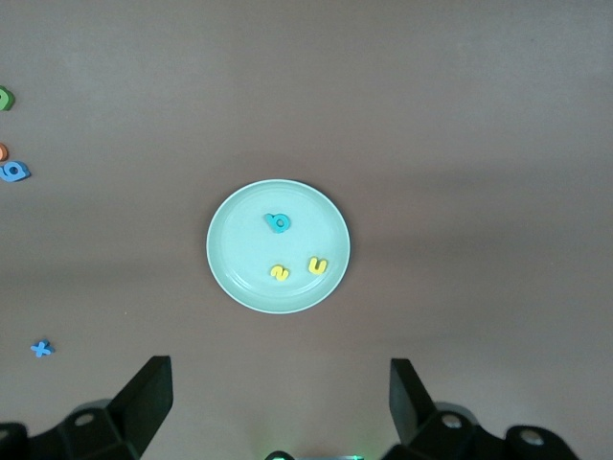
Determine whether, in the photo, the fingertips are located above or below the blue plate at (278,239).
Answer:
The fingertips appear below the blue plate at (278,239) in the photo.
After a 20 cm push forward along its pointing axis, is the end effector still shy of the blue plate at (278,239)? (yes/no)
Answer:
yes
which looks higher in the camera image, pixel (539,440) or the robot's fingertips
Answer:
In the camera image, the robot's fingertips appear higher than pixel (539,440).
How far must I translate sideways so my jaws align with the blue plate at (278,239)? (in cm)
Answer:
2.9 cm left, more or less.
